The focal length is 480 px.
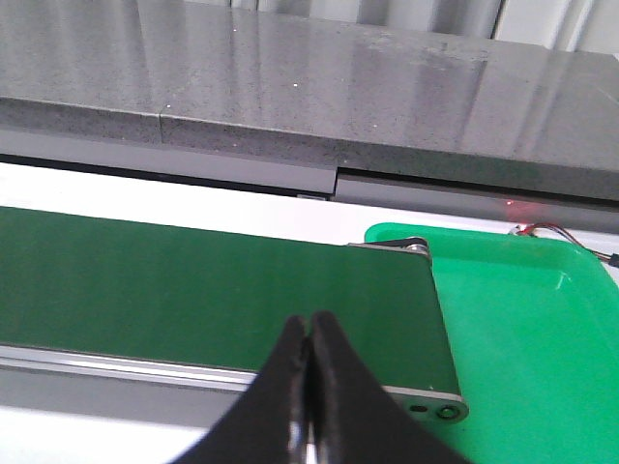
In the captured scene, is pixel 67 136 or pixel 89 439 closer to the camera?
pixel 89 439

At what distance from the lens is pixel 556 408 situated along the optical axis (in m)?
0.397

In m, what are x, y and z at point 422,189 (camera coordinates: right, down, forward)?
(0.148, -0.040, 0.611)

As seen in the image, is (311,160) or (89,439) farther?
(311,160)

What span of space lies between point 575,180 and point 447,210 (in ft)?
0.496

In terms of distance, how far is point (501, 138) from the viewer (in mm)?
611

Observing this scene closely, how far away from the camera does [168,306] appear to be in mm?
357

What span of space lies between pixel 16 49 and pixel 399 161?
1.854ft

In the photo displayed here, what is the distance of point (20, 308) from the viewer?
0.340m

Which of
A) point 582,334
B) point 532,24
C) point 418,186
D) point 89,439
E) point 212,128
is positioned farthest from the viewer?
point 532,24

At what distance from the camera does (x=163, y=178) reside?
0.625 metres

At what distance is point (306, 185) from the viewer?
615 millimetres

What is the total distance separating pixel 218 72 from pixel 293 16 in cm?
40.7

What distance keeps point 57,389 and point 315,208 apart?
1.145 feet

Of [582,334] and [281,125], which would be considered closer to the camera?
[582,334]

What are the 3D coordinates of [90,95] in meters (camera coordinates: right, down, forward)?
(-0.264, -0.153, 0.586)

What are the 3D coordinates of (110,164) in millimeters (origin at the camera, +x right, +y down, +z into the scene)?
(-250, -72, 613)

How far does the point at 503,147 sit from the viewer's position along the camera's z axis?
592 millimetres

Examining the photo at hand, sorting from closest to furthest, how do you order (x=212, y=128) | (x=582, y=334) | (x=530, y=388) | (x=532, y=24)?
(x=530, y=388), (x=582, y=334), (x=212, y=128), (x=532, y=24)

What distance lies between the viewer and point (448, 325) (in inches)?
18.32

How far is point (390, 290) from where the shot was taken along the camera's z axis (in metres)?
0.396

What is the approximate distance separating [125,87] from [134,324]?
0.386 m

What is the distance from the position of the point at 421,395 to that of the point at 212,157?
1.291ft
